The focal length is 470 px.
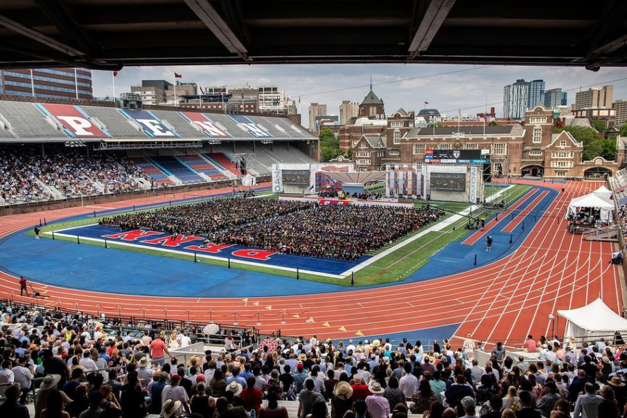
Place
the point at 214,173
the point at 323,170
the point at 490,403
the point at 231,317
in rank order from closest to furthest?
1. the point at 490,403
2. the point at 231,317
3. the point at 323,170
4. the point at 214,173

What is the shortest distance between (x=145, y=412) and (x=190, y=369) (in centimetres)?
200

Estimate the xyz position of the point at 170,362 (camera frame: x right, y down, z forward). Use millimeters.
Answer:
(-3556, 3805, 11442)

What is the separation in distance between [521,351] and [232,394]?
10.3 m

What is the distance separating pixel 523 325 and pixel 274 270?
43.3 ft

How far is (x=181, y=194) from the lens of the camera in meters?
60.6

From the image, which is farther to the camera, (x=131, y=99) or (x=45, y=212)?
(x=131, y=99)

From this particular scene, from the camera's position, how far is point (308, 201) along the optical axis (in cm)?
5054

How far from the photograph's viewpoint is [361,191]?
2128 inches

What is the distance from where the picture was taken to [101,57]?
7165 mm

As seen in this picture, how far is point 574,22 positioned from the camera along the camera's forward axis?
621 centimetres

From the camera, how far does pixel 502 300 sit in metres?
21.4

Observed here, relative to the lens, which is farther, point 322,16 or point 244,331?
point 244,331

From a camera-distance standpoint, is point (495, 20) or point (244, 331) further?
point (244, 331)

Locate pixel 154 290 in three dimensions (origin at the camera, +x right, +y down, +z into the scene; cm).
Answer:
(-799, 408, 2317)

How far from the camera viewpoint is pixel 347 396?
5.91 meters

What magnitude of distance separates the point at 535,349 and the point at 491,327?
513 cm

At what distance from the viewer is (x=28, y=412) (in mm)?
4991

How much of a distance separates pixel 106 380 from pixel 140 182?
180 feet

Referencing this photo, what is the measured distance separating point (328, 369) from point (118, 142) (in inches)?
2379

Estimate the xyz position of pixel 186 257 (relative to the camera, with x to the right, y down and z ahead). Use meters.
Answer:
(-7.97, 3.07, 29.11)

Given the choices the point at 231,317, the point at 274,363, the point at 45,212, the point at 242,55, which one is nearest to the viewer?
the point at 242,55

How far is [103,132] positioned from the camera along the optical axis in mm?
60386
